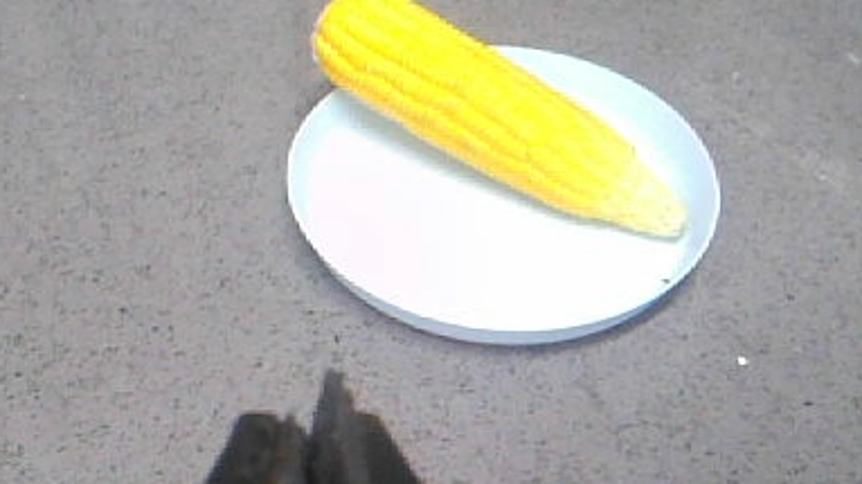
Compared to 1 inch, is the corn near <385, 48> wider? yes
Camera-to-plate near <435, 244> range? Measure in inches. about 18.2 inches
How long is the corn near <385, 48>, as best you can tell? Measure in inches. about 7.1 inches
